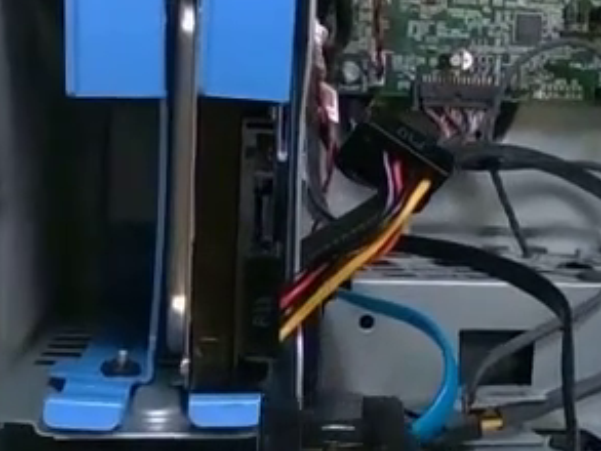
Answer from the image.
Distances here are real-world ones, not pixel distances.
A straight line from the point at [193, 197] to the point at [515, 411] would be 120 mm long.
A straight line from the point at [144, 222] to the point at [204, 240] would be 141 mm long.
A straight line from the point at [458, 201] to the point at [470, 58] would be 59 mm long.
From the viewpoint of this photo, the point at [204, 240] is 186 mm away.
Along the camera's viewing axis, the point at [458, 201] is 340 mm out.
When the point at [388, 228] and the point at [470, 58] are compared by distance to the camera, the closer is the point at [388, 228].
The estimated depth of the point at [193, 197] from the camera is 185 mm.
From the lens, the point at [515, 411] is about 240 mm away.
